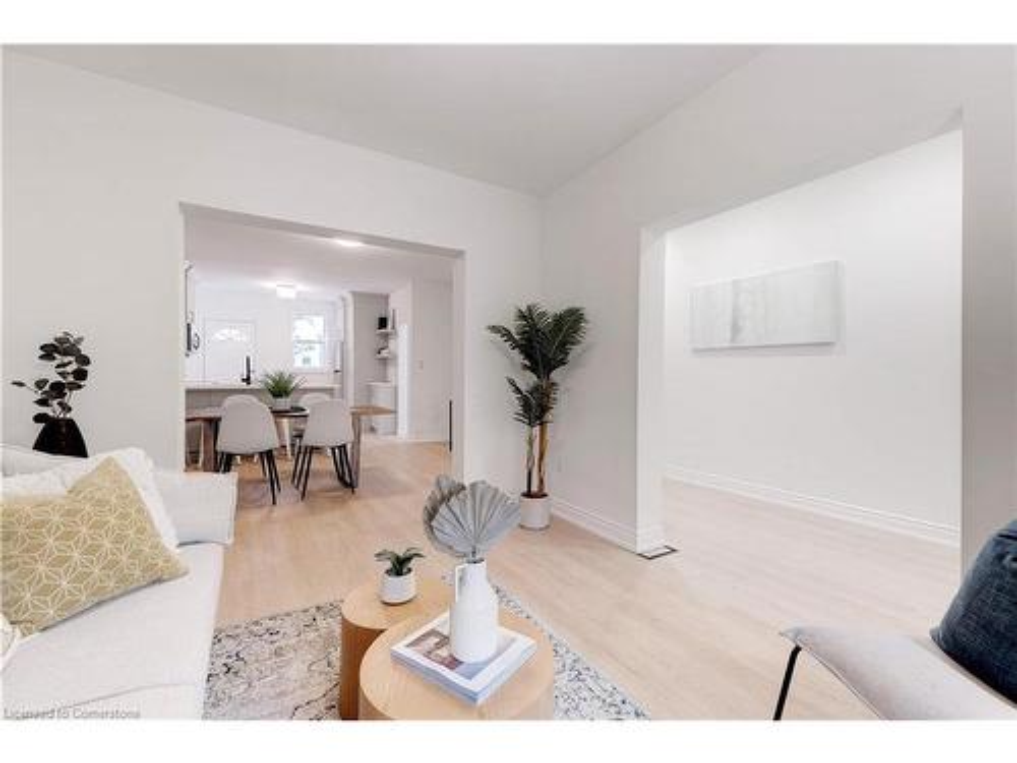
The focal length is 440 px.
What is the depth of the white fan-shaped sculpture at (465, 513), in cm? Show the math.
Endpoints: (422, 519), (519, 519)
True size ≈ 22.6 cm
Apparent size = 519 - 422 = 97 px
Depth = focal length · true size / apparent size = 440 · 22.6 / 97 = 102.5 cm
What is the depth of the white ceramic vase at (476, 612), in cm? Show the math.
Endpoints: (473, 561), (473, 663)
True size ≈ 23.8 cm
Apparent size = 663 - 561 = 102 px
Depth = focal length · true size / apparent size = 440 · 23.8 / 102 = 102.7 cm
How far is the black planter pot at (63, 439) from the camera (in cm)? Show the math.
Endpoints: (32, 448), (87, 448)
True size ≈ 24.3 cm
Apparent size = 87 - 32 = 55 px
Depth = focal length · true size / apparent size = 440 · 24.3 / 55 = 194.4 cm
